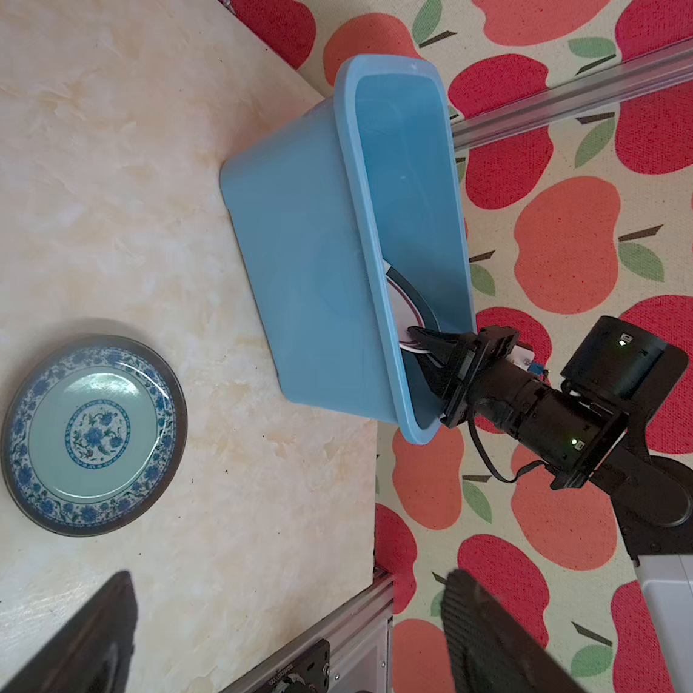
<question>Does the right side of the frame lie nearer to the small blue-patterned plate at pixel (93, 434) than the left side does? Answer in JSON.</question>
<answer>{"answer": "no"}</answer>
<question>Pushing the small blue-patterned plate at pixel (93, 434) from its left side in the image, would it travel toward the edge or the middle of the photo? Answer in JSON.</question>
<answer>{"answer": "the middle"}</answer>
